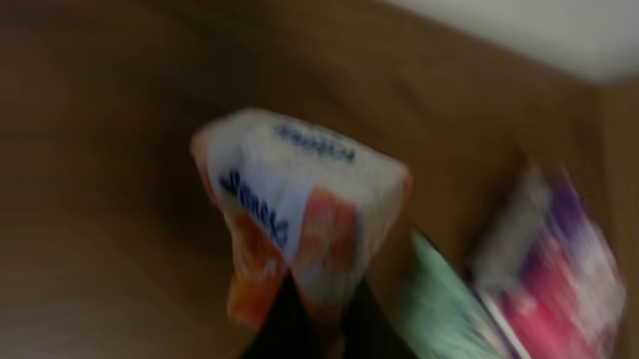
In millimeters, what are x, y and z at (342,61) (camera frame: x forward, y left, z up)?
(226, -18, 82)

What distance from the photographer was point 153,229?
0.513 feet

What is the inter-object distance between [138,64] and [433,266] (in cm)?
20.9

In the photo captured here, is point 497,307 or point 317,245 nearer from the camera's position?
point 317,245

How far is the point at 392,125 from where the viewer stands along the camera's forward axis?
0.803 ft

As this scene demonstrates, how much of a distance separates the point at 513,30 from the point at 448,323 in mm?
302

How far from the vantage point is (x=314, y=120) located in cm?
20.9

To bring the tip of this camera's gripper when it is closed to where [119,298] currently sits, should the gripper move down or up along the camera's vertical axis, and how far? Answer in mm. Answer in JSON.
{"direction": "down", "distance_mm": 20}

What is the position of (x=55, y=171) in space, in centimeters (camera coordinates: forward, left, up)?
(13.9, 11.3, 0.3)

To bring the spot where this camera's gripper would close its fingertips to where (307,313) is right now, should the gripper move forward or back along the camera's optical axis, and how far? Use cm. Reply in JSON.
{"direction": "back", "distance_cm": 1.9}

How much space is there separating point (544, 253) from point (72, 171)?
0.300m

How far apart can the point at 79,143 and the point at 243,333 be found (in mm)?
124

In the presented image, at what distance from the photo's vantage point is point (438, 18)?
11.27 inches

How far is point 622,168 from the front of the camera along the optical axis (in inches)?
17.25

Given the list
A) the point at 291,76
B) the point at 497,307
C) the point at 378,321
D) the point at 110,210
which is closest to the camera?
the point at 378,321

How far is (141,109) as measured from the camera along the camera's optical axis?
0.158 meters

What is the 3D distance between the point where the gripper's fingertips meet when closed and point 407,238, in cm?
16.3

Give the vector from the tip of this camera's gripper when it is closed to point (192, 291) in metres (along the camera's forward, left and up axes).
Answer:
(0.068, 0.063, -0.023)

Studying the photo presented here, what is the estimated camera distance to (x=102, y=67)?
151 millimetres

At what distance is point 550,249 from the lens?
240 millimetres

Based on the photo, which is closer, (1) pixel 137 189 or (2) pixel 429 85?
(1) pixel 137 189

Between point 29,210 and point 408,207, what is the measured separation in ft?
0.723

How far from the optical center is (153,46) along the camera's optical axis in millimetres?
163

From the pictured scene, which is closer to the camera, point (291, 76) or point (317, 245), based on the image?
point (317, 245)

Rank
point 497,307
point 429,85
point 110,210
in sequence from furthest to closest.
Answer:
point 429,85 > point 497,307 > point 110,210

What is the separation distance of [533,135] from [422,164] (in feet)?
0.611

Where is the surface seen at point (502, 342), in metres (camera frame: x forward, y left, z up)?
(0.235, -0.136, -0.121)
